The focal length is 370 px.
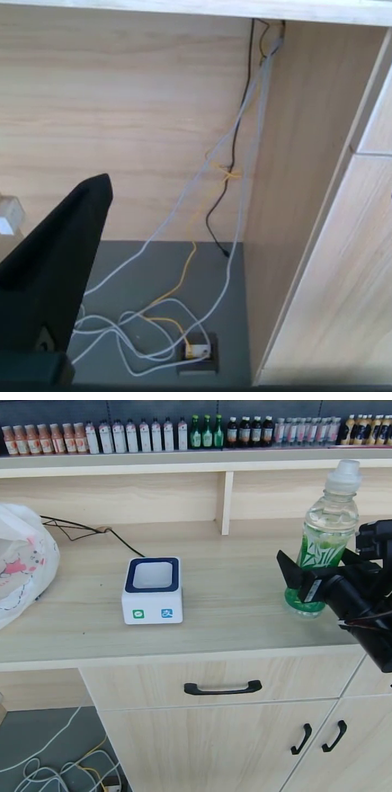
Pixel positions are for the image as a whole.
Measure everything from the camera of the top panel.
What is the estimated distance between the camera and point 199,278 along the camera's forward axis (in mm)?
1198

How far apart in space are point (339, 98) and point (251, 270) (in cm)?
70.5

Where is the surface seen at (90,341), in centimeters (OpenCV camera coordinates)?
(-28.9, 40.7, 109.3)

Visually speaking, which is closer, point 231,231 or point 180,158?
point 180,158

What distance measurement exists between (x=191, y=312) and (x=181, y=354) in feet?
0.393

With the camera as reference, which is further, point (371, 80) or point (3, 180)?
point (3, 180)

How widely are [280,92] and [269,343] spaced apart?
0.496 meters

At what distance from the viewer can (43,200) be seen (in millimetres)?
1191

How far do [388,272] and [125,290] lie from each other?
82.7cm

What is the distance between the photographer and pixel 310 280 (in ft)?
1.859

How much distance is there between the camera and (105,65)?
87.8 centimetres

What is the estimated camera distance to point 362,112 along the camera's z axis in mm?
366

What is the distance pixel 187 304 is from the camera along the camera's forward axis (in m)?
1.145

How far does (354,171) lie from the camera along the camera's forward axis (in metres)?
0.405

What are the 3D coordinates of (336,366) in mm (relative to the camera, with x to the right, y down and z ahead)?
(302, 368, 802)

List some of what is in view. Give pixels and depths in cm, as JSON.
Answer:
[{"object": "cabinet", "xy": [341, 284], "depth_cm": 57.1}]

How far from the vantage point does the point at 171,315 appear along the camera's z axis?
112.7 cm

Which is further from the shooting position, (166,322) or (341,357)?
(166,322)
